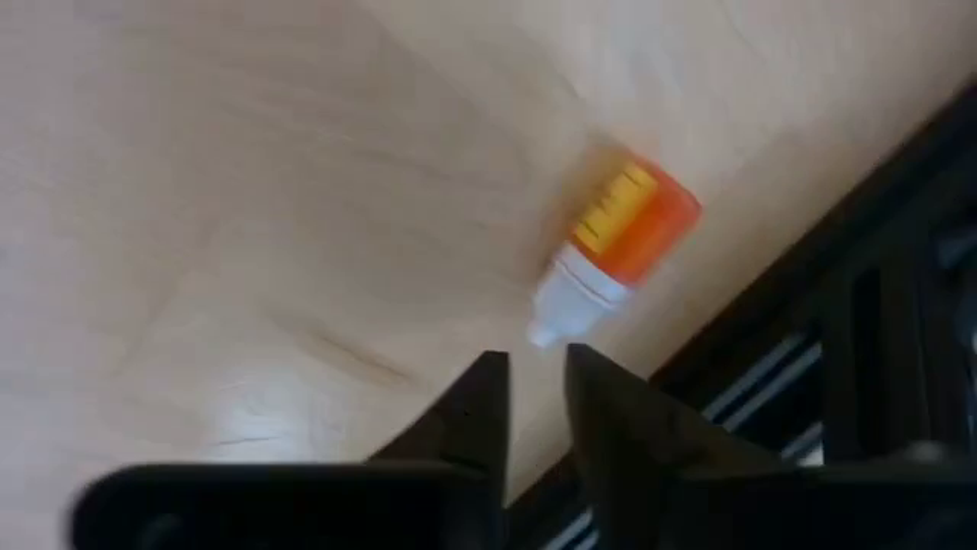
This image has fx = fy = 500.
the orange food-coloring bottle offset from fingertips along pointing direction (cm): 0.8
lateral correction for the orange food-coloring bottle: right
TCP vertical move in camera frame for the orange food-coloring bottle: up
